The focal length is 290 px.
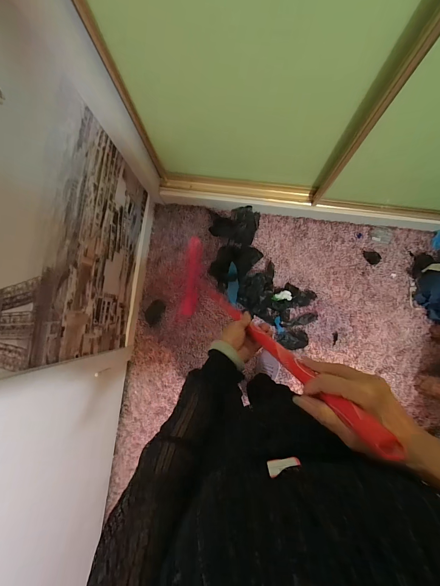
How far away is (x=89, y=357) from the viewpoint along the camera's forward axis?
0.897 meters

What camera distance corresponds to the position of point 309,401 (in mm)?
312

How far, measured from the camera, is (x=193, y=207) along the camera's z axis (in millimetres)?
1301

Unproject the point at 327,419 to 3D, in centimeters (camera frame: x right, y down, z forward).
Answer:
(11.2, 13.2, 29.9)

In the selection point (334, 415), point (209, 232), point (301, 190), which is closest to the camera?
point (334, 415)

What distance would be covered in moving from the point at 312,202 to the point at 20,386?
1.105m

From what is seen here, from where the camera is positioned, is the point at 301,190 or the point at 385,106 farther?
the point at 301,190

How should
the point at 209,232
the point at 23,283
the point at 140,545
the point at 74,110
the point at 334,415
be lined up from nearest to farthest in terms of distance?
the point at 140,545 → the point at 334,415 → the point at 23,283 → the point at 74,110 → the point at 209,232

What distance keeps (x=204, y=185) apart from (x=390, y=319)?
97.7 cm

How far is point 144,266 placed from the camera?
1.273 meters

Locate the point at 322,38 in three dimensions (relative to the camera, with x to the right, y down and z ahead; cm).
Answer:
(31.5, -78.8, 88.7)

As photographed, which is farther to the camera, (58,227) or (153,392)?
(153,392)

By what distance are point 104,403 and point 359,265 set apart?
116.7cm

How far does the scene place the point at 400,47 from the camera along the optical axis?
0.537m

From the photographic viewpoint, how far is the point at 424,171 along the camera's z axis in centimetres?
131.5

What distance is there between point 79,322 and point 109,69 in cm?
64.5

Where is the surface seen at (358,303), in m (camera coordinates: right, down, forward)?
(0.590, 0.044, 1.226)

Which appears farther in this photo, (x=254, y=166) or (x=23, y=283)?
(x=254, y=166)

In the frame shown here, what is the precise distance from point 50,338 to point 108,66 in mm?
661

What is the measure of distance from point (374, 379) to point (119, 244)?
92.8 centimetres

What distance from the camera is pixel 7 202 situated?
534mm

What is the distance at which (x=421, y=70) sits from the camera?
117.8 centimetres

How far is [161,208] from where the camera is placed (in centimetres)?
130.9
